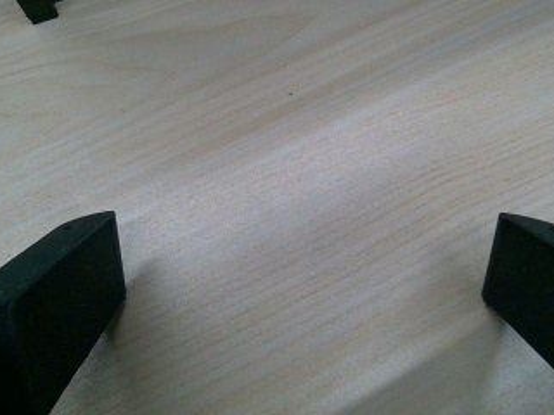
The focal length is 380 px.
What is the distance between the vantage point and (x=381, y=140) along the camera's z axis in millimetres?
122

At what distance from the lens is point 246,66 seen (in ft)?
0.436

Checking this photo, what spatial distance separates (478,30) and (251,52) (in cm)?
8.8

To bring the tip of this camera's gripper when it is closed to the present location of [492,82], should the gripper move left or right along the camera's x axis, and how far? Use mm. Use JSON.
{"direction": "right", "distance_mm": 69}

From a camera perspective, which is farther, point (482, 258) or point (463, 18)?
point (463, 18)

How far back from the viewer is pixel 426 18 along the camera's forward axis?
0.147 meters

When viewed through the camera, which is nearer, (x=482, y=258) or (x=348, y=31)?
(x=482, y=258)

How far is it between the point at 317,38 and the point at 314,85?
2.3 centimetres

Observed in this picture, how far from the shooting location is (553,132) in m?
0.126

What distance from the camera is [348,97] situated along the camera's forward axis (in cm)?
12.8

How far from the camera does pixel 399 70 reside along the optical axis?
0.442 feet

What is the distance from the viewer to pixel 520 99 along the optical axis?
131 mm

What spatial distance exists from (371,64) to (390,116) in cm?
2.3

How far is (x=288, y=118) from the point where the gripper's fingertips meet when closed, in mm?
38

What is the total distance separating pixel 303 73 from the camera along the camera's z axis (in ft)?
0.434

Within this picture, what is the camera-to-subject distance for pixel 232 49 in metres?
0.137

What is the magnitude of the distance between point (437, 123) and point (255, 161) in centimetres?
6.2

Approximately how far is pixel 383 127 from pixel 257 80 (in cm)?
4.6

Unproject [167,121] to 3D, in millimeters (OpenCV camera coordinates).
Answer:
(-36, -28, 122)

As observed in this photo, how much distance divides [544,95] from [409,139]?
0.054 meters

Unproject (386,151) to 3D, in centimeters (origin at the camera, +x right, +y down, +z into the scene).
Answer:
(3.5, -1.8, 12.1)

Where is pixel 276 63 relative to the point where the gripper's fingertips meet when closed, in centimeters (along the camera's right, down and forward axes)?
(-0.7, -5.9, 2.0)

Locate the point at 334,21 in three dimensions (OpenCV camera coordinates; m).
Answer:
(0.022, -0.072, 0.145)
